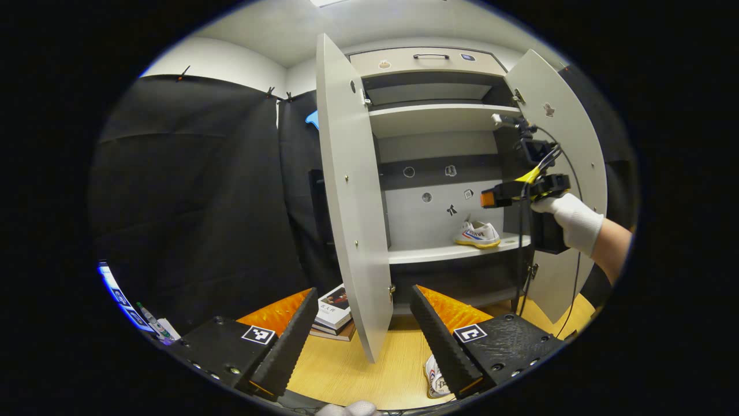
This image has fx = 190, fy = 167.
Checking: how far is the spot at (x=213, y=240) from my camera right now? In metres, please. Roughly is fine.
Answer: around 0.53 m
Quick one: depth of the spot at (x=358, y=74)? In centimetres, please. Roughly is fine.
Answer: around 39 cm
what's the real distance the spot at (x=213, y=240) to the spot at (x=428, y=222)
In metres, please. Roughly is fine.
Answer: around 0.84 m
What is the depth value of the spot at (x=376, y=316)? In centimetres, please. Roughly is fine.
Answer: around 29 cm
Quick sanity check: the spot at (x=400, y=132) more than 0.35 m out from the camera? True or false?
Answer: true
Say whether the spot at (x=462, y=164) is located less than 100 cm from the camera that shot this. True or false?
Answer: true
